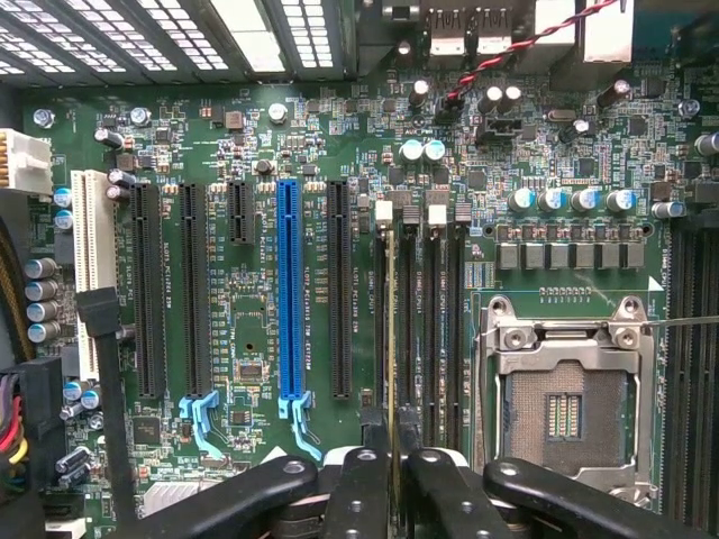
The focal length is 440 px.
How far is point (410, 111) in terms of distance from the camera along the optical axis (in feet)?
0.609

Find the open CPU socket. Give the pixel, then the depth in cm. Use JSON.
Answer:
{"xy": [562, 410], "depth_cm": 18.9}

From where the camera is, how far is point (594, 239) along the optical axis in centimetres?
18.5

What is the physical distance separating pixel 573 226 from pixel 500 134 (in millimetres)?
51

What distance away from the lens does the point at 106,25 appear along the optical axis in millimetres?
138

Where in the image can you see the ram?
(392, 338)

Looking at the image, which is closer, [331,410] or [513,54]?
[513,54]

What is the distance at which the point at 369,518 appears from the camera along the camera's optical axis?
3.09 inches

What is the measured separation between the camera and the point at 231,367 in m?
0.194

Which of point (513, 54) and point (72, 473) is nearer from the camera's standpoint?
point (513, 54)

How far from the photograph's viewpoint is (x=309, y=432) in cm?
19.4

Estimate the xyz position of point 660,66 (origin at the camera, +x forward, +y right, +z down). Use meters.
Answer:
(0.182, 0.126, -0.087)

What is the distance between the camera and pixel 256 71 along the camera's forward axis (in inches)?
6.95

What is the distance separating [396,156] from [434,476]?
0.131 meters

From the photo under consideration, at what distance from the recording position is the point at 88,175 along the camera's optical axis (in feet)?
0.573

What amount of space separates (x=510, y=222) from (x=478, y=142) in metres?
0.037

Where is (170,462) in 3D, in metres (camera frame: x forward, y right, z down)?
(0.197, -0.084, 0.084)

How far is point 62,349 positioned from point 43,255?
0.042 m
